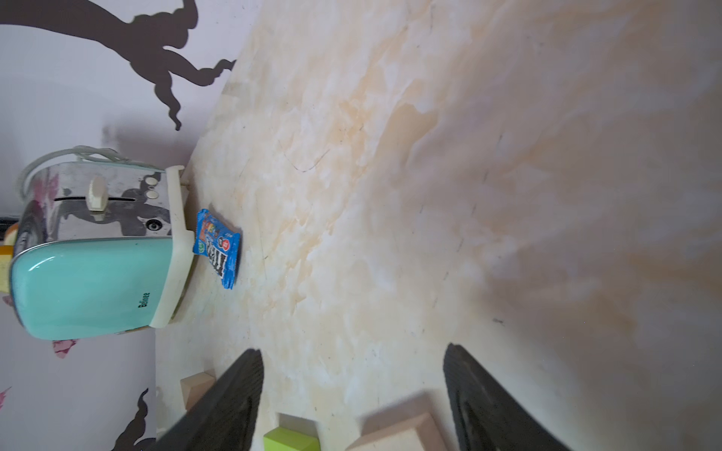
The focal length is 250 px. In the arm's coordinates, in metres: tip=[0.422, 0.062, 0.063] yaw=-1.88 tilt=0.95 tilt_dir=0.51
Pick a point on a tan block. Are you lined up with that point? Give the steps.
Tan block: at (399, 433)
Where the gripper would land if it went straight down: (426, 331)
Gap right in the image ~ -0.010 m
Gap up in the image ~ -0.046 m
Image right, in the arm's axes = (cos(yaw), sin(yaw)) = (cos(-1.88), sin(-1.88)) = (-0.304, -0.953)
Image up, in the arm's axes = (-sin(yaw), cos(yaw)) = (0.953, -0.304)
Move = gap right * image right + gap up * image up = -0.010 * (-0.304, -0.953) + (-0.046) * (0.953, -0.304) = (-0.041, 0.024) m
New position = tip + move = (0.422, 0.062) + (-0.041, 0.024) = (0.381, 0.086) m
Length of the move = sqrt((-0.041)**2 + 0.024**2) = 0.048 m
Lined up (within 0.02 m)? 0.048 >= 0.02, so no
